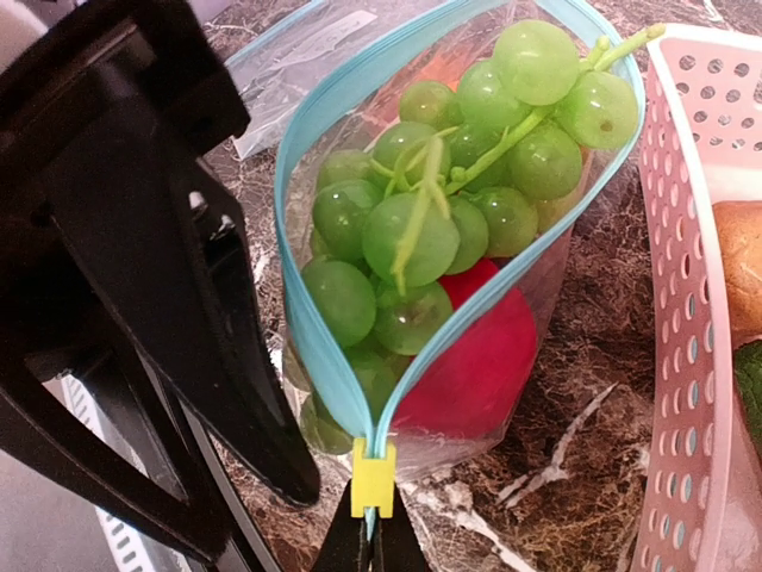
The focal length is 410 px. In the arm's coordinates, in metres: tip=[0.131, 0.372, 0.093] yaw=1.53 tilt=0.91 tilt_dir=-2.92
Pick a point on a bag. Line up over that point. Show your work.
Bag: at (448, 410)
Where the gripper would land: (431, 477)
Offset right in the image ~ 0.019 m
Offset up in the image ~ 0.022 m
Image right, in the arm's axes = (cos(yaw), sin(yaw)) = (cos(1.53), sin(1.53)) = (0.041, 0.999)
Image up, in the arm's axes = (-sin(yaw), cos(yaw)) = (-0.999, 0.041)
Move = offset right * image right + offset up * image up = 0.019 * (0.041, 0.999) + 0.022 * (-0.999, 0.041) = (-0.021, 0.020) m
New position = tip + move = (0.131, 0.372) + (-0.021, 0.020) = (0.110, 0.392) m
Distance to move = sqrt((-0.021)**2 + 0.020**2) = 0.029 m
Already lined up (within 0.02 m)? 0.029 >= 0.02, so no
